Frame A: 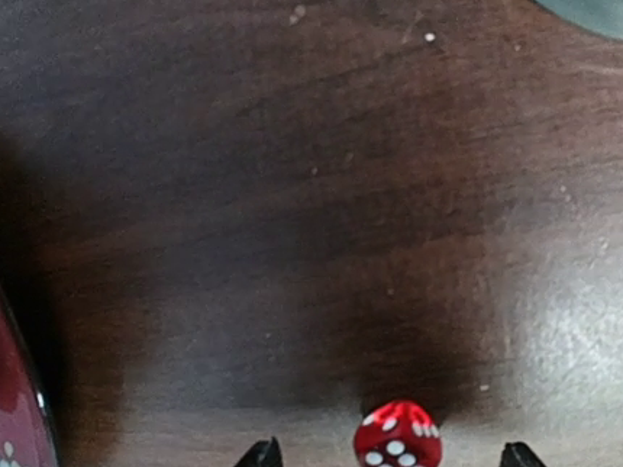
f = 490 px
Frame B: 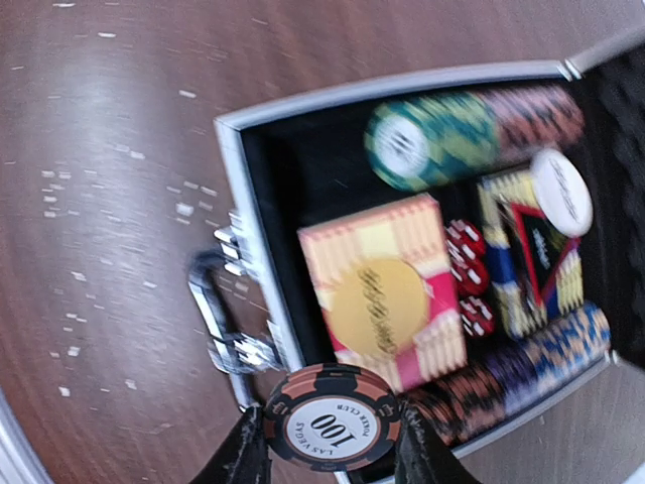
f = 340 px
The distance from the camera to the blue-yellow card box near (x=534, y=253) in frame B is 0.155 metres.
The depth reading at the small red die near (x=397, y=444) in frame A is 0.098 metres.
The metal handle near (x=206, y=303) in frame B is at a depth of 0.159 metres.
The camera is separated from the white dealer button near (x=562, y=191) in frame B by 0.158 metres.
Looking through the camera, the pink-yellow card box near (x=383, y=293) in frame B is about 0.151 metres away.
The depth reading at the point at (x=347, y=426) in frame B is 0.083 metres.
